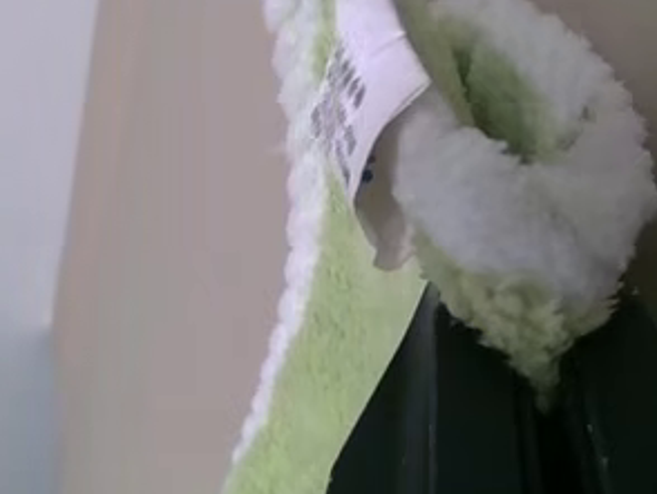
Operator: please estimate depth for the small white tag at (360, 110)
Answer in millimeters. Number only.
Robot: 85
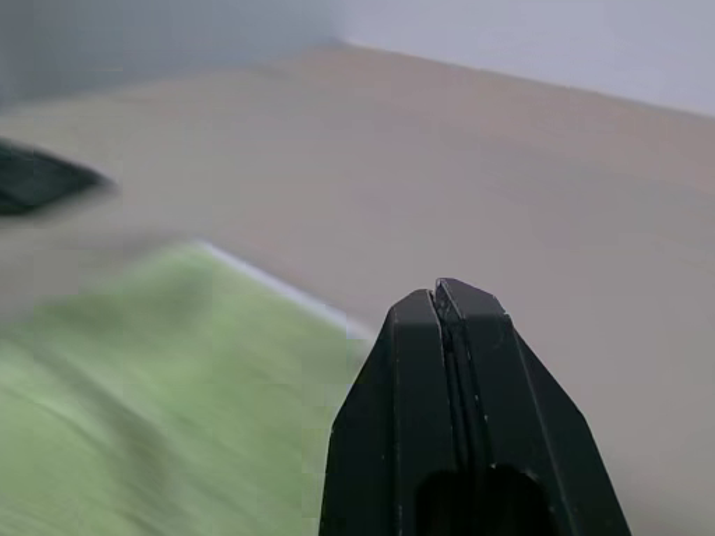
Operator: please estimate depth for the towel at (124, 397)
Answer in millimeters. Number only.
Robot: 233
